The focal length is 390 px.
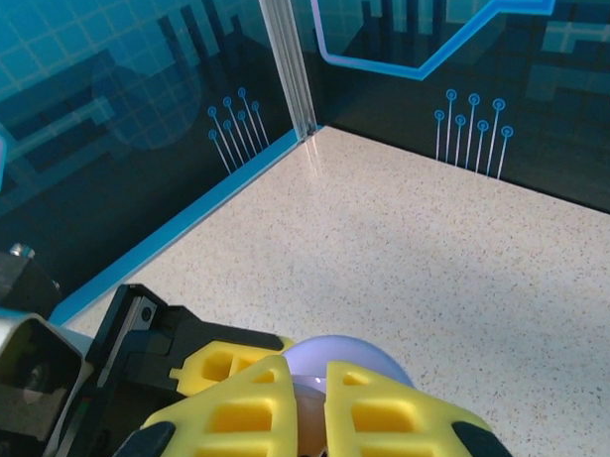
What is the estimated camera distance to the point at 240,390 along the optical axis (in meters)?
0.07

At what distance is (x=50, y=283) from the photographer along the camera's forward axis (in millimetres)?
112

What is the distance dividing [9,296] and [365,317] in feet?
1.46

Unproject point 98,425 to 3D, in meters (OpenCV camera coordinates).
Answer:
(-0.066, 0.063, 0.122)

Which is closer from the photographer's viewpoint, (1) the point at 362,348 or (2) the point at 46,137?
(1) the point at 362,348

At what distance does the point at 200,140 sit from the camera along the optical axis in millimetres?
733

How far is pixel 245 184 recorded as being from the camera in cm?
76.8

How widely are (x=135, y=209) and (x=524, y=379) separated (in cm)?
63.9

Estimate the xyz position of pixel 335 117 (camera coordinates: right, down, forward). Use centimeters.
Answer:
(6.5, -23.5, 82.7)

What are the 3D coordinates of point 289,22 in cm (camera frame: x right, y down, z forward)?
(-3.0, -38.8, 73.3)

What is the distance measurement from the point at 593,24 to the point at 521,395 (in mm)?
410

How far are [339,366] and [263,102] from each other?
30.62 inches

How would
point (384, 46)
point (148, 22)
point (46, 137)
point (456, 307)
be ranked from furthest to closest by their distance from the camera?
point (384, 46), point (148, 22), point (46, 137), point (456, 307)

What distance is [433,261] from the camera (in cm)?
54.1

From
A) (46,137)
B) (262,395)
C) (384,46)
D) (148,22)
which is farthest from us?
(384,46)

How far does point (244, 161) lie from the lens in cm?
82.6

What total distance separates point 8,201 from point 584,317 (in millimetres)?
767

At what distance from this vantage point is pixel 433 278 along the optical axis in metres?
0.52

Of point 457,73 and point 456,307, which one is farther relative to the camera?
point 457,73

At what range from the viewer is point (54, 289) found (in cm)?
11.4

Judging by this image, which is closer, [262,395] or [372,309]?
[262,395]

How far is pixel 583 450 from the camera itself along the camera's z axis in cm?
35.5

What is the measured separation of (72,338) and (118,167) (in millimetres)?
573
